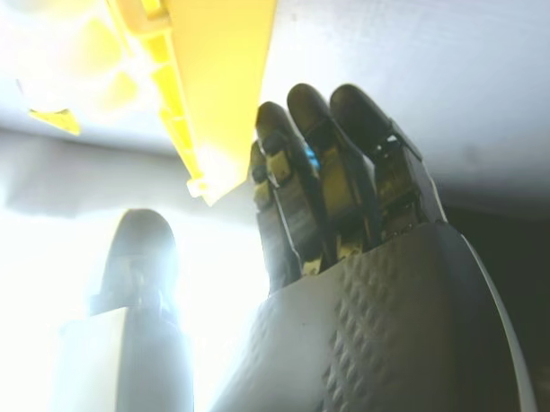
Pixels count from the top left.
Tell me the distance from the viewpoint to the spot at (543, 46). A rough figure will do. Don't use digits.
one hundred fifty-seven millimetres
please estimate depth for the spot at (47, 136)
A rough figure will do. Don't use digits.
four hundred fifty-three millimetres
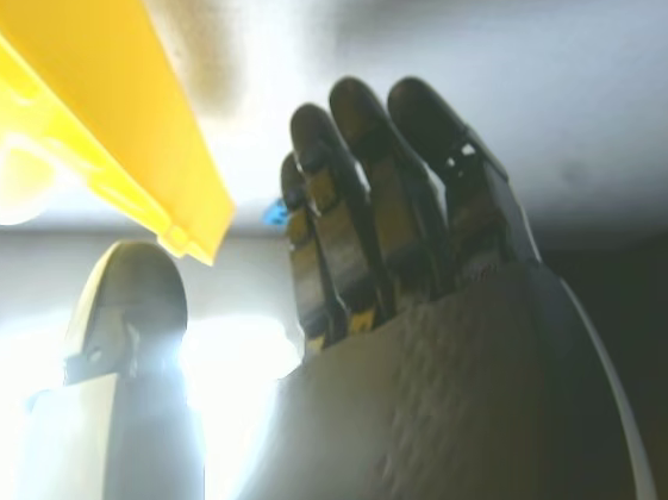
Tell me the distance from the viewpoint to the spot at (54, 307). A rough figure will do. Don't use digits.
four hundred eighteen millimetres
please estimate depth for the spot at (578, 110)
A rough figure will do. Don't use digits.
two hundred three millimetres
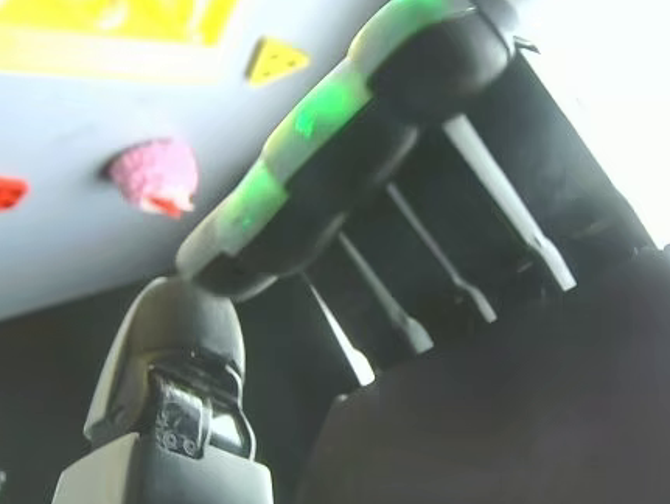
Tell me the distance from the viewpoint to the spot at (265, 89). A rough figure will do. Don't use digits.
four hundred seventy-seven millimetres
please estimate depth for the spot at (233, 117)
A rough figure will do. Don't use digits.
five hundred four millimetres
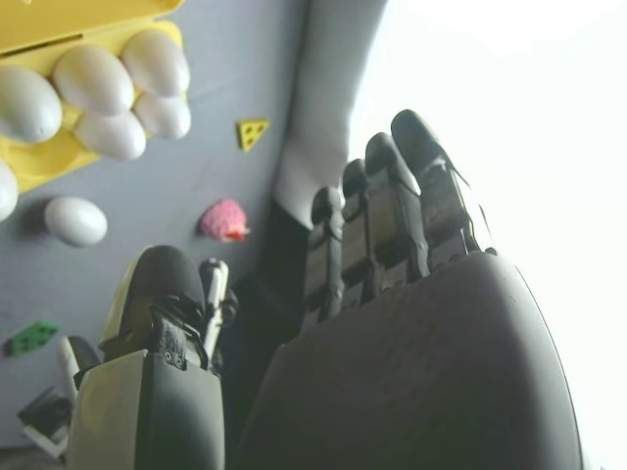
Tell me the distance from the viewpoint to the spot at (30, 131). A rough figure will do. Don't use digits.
one hundred seventy-eight millimetres
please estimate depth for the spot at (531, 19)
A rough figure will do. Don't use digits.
two hundred fifty-nine millimetres
